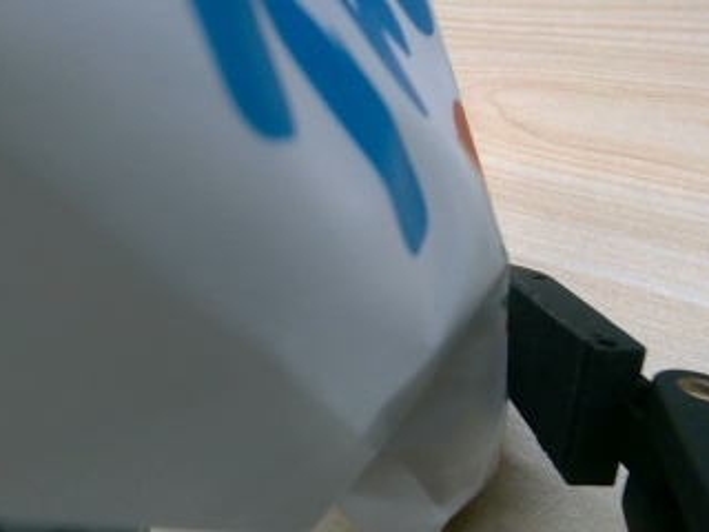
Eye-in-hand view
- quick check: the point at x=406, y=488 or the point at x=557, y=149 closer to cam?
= point at x=406, y=488
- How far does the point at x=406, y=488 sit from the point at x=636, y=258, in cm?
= 9.4
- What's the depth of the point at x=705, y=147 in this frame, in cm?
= 15.4
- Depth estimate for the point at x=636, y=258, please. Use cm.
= 13.6
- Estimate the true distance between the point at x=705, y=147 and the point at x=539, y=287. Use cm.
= 10.0
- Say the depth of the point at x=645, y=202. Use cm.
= 14.7
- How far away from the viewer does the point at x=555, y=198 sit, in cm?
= 15.3
